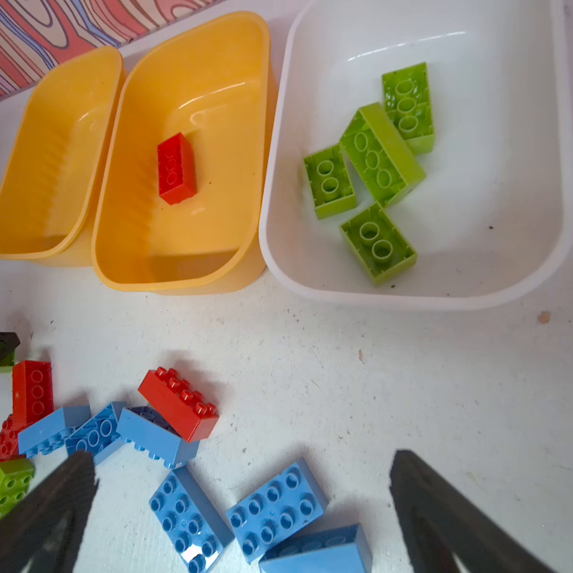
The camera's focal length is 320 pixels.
Question: Which direction, right or left in the image, do you nudge the light blue brick at [201, 535] to move it farther from the lime green lego at [379, 153]? Format: JSON
Answer: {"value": "left"}

Question: If you stood in front of the camera looking at it, would the lime green lego at [379, 153] be on your left? Format: JSON
Answer: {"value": "yes"}

Question: Suppose a robot drags the white container at [487, 223] a little to the left. Relative to the image, is that away from the centre or toward the centre? Format: JSON
Answer: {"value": "toward the centre"}

